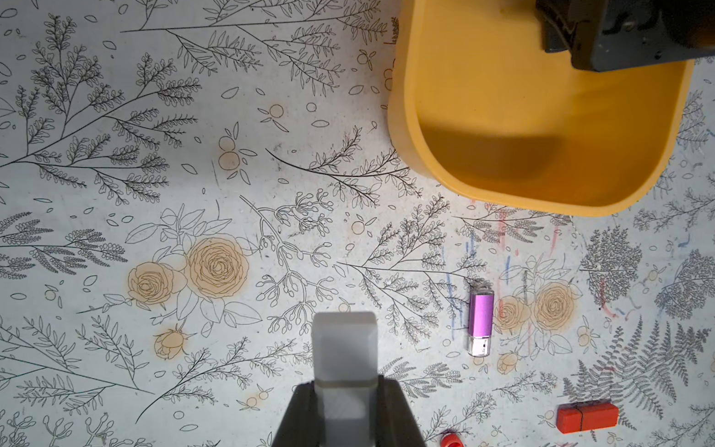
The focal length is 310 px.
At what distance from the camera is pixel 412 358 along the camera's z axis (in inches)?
9.32

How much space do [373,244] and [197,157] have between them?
125mm

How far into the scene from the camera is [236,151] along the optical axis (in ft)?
0.619

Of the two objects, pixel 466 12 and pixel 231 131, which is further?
pixel 466 12

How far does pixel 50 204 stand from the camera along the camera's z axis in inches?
6.65

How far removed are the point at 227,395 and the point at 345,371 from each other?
165 mm

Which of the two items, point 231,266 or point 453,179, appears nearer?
point 453,179

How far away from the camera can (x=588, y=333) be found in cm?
27.2

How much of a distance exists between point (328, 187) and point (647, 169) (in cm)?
18.5

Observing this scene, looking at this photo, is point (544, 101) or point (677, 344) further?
point (677, 344)

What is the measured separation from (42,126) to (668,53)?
1.025 feet

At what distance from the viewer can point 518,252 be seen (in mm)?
245

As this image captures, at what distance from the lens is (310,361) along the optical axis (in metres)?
0.218

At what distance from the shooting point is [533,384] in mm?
266

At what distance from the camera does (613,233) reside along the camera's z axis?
0.263m

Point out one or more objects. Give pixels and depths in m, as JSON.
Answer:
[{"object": "white flash drive", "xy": [343, 346], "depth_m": 0.086}, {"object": "worktop", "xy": [88, 228], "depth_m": 0.175}, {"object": "purple drive", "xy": [481, 318], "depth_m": 0.237}]

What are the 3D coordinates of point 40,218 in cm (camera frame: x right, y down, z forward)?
(-18.4, -0.3, 16.9)

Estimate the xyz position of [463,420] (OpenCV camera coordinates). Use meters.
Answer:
(0.084, 0.147, 0.255)
